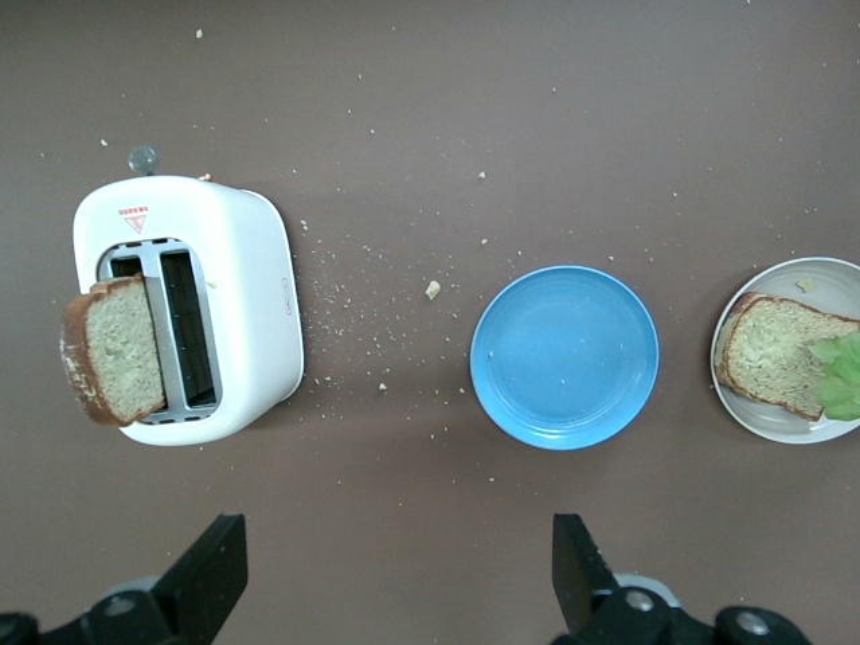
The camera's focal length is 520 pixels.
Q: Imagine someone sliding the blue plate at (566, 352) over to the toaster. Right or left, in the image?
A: Left.
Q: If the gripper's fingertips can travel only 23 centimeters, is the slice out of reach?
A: Yes.
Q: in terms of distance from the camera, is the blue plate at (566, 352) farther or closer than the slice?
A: Farther.
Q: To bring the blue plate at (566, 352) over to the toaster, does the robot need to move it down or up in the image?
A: Up.
